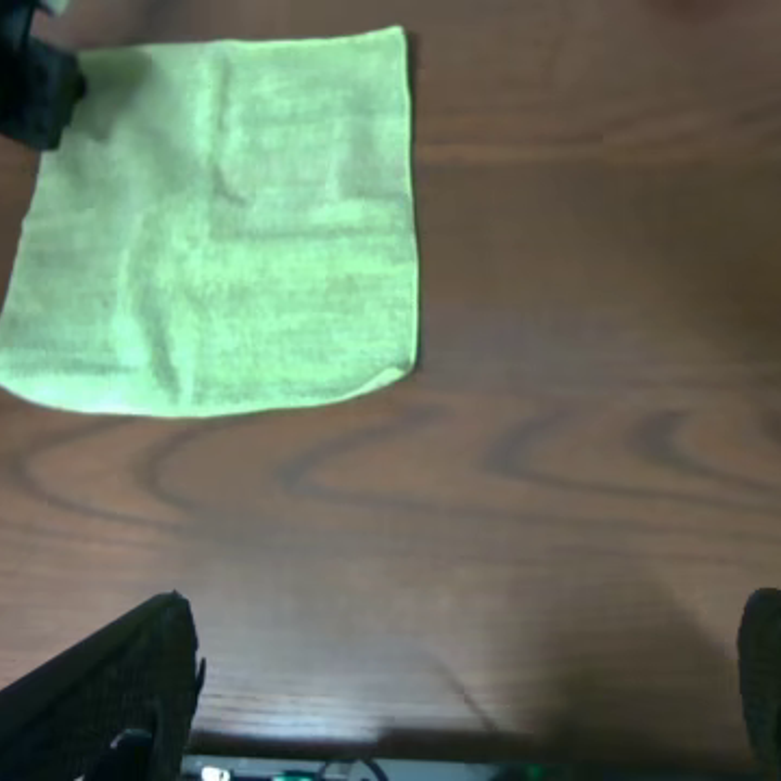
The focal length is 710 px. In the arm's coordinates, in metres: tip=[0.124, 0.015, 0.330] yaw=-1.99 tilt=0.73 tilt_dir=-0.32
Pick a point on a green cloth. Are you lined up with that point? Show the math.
Green cloth: at (211, 296)
Where the gripper would land if it went straight down: (511, 612)
Gap right in the picture ≈ -0.206 m
Gap up in the picture ≈ 0.210 m
Picture right, in the arm's axes = (cos(yaw), sin(yaw)) = (cos(-1.99), sin(-1.99)) = (-0.407, -0.913)
Picture up, in the arm's axes = (-sin(yaw), cos(yaw)) = (0.913, -0.407)
Move = gap right × picture right + gap up × picture up = -0.206 × (-0.407, -0.913) + 0.210 × (0.913, -0.407) = (0.276, 0.103) m
New position = tip + move = (0.124, 0.015) + (0.276, 0.103) = (0.400, 0.118) m
Length of the move = √(0.276² + 0.103²) = 0.295 m
Lined up (within 0.02 m)? 0.295 ≥ 0.02, so no
